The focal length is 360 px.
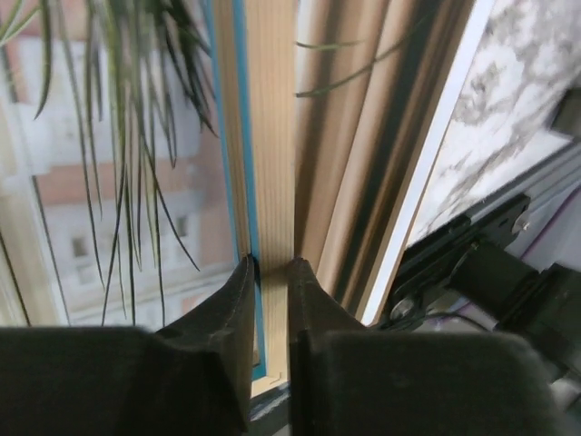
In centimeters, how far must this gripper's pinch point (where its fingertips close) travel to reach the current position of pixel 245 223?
2.3

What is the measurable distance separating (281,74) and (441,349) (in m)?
0.10

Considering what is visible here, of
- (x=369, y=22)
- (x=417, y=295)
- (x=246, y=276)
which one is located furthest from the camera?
(x=417, y=295)

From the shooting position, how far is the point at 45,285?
14.5 centimetres

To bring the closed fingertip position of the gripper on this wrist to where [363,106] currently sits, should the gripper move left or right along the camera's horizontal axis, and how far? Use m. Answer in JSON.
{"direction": "right", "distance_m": 0.044}

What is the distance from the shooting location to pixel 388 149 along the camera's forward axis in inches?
8.61

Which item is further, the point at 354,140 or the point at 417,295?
the point at 417,295

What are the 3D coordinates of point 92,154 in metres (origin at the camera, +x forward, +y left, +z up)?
(0.130, 0.074, 0.025)

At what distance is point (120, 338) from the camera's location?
0.03 m

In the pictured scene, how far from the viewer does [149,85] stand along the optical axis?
0.421 ft

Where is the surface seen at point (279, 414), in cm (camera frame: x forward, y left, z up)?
(33.2, 1.3, -18.1)

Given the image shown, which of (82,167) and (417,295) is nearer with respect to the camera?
(82,167)

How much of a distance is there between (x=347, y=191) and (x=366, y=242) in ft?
0.18

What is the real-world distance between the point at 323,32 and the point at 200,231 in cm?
10.7

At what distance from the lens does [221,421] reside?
0.223ft

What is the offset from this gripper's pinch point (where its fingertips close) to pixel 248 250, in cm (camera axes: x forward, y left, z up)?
(0.9, 1.3, 0.6)

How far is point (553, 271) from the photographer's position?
30.2 cm

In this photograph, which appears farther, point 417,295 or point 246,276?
point 417,295

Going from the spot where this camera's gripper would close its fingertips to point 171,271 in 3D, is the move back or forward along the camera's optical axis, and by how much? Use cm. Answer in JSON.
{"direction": "forward", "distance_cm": 2.7}

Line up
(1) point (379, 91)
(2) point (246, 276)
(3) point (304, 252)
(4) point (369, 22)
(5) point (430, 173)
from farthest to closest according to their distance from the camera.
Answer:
(5) point (430, 173)
(3) point (304, 252)
(1) point (379, 91)
(4) point (369, 22)
(2) point (246, 276)

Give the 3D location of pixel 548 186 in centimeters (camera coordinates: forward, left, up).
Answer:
(40.6, -29.6, 4.1)

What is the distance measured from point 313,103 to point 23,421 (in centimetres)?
16.4

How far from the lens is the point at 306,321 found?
0.08 metres

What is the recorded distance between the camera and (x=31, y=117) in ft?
0.37

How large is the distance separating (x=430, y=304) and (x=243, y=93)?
0.34 metres

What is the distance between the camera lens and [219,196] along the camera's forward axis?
16.9 centimetres
